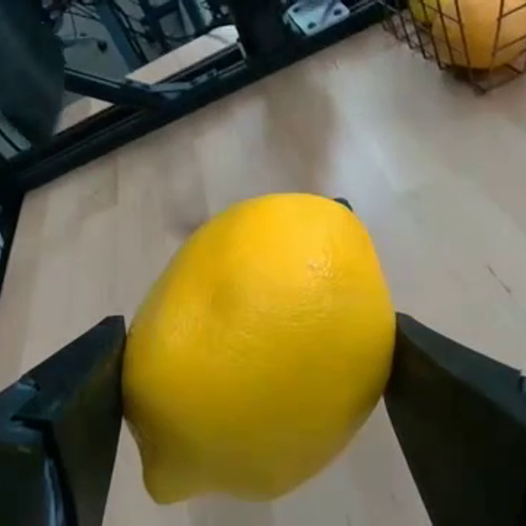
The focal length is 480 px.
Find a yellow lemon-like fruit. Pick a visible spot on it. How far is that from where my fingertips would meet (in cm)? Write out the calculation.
Where the fingertips would meet: pixel (252, 344), depth ≈ 10.9 cm
Yellow lemon-like fruit: pixel (257, 360), depth ≈ 7.2 cm
Ahead = object depth − fingertip depth = 7.2 − 10.9 = -3.7 cm
Right of the fingertips ≈ -0.3 cm
Down from the fingertips ≈ -0.4 cm
Distance = √(ahead² + right² + down²) = √((-3.7)² + (-0.3)² + (-0.4)²) = 3.7 cm
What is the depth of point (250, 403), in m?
0.072
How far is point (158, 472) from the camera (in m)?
0.081
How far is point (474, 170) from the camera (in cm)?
32.3
